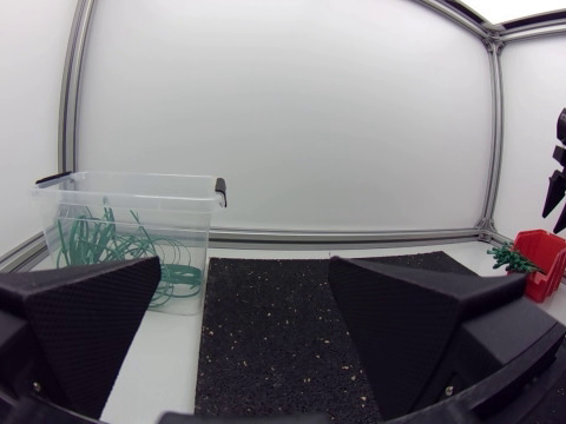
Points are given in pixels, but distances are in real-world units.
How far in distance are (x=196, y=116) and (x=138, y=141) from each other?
15.0 cm

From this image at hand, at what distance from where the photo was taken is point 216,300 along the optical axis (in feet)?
1.213

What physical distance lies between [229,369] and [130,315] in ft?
0.719

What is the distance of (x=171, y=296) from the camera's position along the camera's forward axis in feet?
1.076

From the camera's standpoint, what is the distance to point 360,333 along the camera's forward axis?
8.4 cm

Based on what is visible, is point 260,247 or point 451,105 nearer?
point 260,247

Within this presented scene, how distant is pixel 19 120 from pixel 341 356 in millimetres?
656

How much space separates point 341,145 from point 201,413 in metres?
0.614

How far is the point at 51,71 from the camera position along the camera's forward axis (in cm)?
35.4

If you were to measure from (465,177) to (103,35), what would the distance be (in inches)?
45.77

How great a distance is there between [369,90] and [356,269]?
65.5cm

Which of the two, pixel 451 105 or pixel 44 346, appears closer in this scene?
pixel 44 346

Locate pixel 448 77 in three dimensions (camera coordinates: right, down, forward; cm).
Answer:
(55.4, -41.0, 66.0)

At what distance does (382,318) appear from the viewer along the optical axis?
74 mm

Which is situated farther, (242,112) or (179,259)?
(242,112)

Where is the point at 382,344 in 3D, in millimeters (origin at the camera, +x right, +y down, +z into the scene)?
(32, 41, 71)

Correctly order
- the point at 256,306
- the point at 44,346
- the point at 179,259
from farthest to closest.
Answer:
the point at 256,306 → the point at 179,259 → the point at 44,346

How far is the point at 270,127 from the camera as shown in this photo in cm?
59.5

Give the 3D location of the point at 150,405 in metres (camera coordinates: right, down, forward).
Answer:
(-0.116, 0.191, 0.183)

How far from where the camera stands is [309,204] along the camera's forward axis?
666 mm

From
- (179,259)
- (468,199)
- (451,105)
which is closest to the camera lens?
(179,259)

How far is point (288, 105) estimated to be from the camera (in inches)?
23.18

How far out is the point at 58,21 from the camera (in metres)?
0.314
